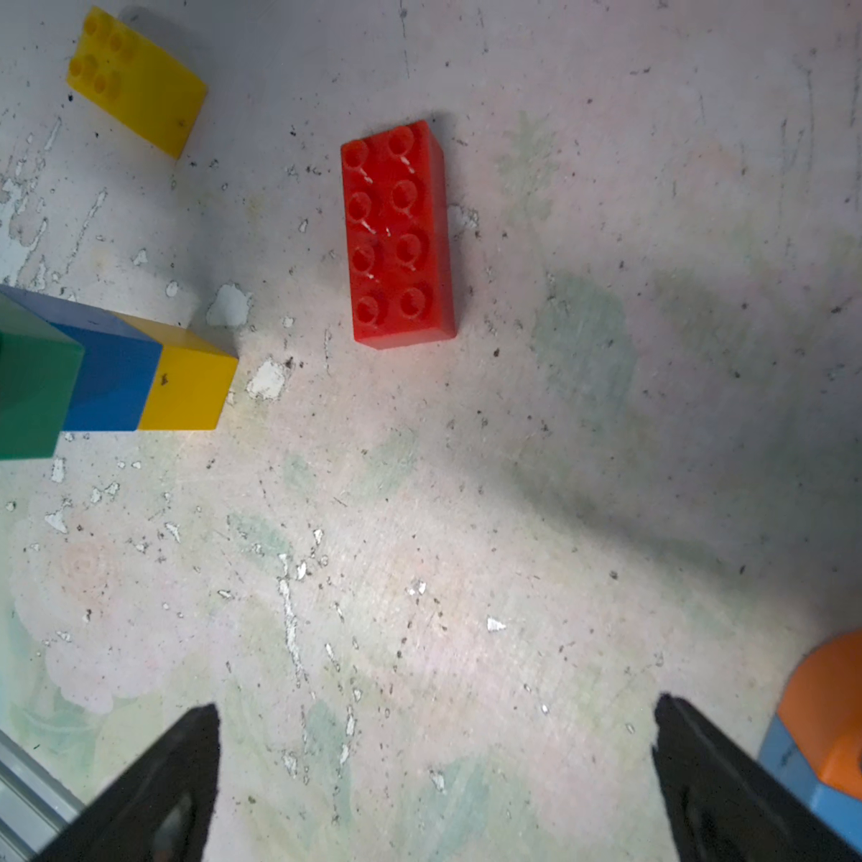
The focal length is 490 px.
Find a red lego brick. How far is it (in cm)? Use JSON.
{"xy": [392, 163], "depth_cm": 16.1}
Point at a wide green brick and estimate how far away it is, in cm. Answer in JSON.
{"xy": [38, 363], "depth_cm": 12.0}
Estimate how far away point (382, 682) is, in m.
0.190
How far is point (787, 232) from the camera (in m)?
0.143
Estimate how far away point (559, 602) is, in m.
0.167
